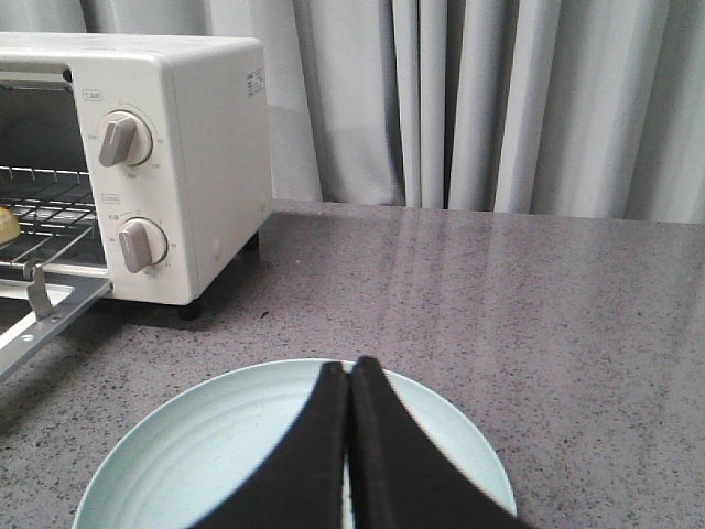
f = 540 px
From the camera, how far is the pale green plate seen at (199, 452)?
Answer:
30.1 centimeters
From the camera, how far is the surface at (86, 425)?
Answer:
32.9 centimeters
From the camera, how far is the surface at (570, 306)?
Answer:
46.7 centimeters
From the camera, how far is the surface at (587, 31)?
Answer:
62.8 centimeters
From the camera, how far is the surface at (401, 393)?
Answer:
32.8 centimeters
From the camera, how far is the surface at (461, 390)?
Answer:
36.2 centimeters
